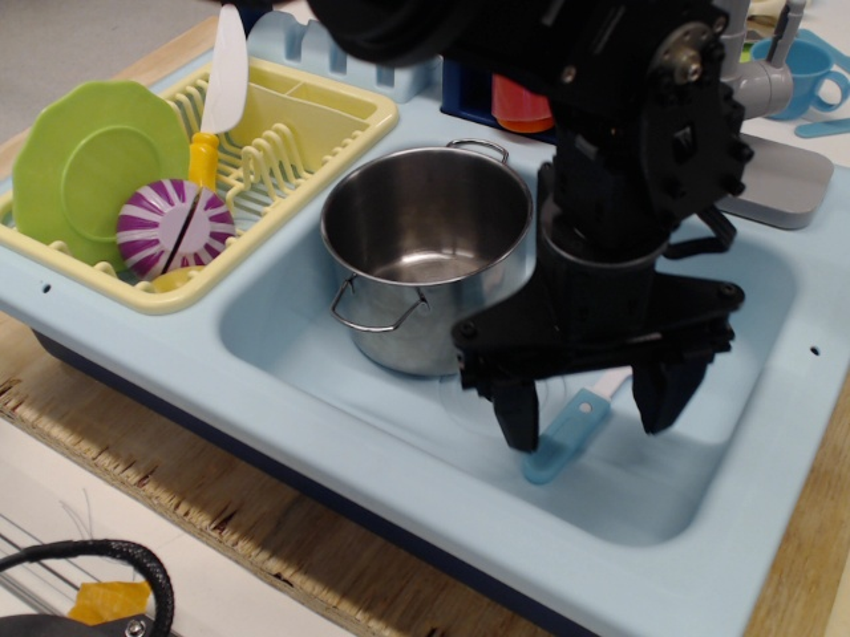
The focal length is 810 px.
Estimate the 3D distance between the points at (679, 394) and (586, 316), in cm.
6.3
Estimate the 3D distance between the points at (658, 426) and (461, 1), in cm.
22.4
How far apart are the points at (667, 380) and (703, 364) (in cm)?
1.5
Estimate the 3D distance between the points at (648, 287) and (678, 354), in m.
0.043
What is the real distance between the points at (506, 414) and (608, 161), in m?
0.114
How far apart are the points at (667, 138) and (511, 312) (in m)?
0.100
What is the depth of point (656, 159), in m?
0.206
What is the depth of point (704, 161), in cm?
21.9
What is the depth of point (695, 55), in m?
0.191
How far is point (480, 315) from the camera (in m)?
0.288
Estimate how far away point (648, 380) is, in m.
0.323
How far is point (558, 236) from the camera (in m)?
0.246
